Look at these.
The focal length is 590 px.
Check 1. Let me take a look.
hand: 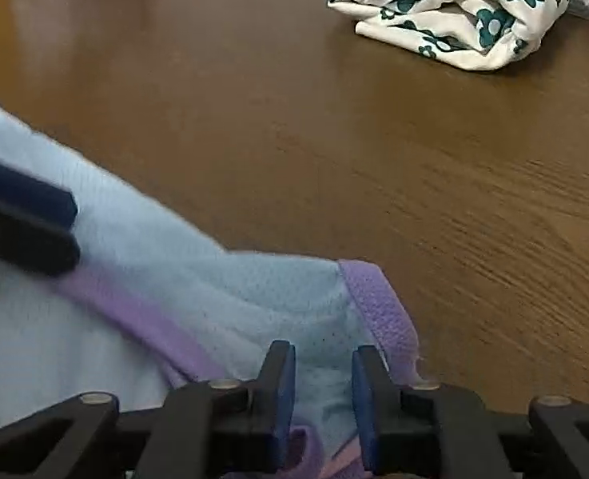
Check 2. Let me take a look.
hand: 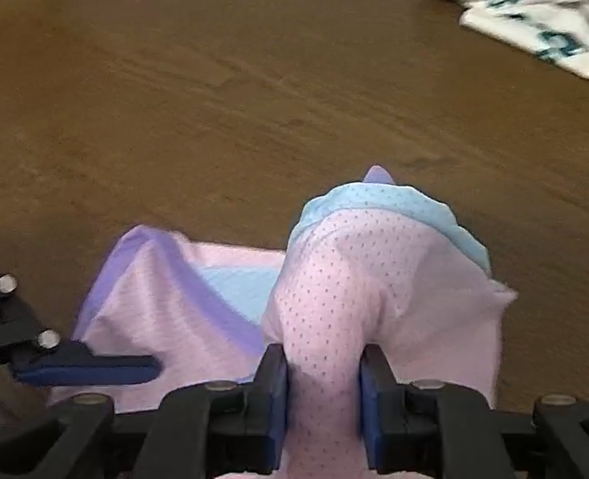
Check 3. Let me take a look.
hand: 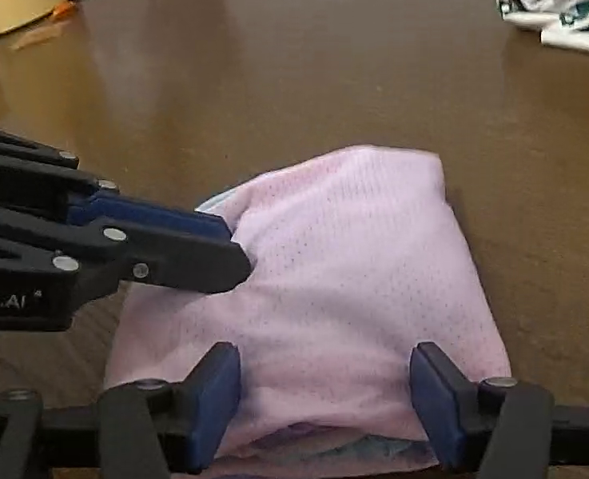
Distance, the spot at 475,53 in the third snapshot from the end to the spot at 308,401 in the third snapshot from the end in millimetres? around 264 millimeters
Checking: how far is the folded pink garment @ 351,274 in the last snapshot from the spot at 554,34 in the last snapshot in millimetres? around 264 millimeters
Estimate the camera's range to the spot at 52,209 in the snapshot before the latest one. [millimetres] around 291 millimeters
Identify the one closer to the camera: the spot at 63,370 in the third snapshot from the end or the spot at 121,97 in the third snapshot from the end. the spot at 63,370 in the third snapshot from the end
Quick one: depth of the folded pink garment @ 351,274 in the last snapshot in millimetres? around 174 millimeters
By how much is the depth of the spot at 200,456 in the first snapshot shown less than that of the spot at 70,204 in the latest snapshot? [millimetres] 121 millimeters
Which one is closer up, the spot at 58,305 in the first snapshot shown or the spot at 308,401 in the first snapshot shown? the spot at 308,401 in the first snapshot shown
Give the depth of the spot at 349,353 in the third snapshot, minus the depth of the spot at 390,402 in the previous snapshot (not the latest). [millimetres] 47 millimeters
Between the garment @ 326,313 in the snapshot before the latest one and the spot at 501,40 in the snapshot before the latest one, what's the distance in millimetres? around 252 millimeters
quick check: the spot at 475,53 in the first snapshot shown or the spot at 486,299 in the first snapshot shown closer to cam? the spot at 486,299 in the first snapshot shown
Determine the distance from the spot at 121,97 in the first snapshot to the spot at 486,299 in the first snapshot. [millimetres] around 223 millimeters
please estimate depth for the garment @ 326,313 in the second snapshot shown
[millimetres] around 146 millimeters
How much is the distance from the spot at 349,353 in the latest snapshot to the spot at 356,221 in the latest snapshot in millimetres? around 57 millimeters
